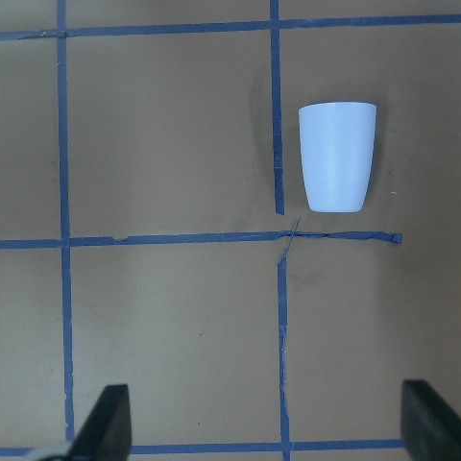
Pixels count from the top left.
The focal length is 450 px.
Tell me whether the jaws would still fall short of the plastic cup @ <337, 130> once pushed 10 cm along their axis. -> yes
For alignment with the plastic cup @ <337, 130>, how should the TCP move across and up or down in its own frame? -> right by 3.6 in, up by 5.1 in
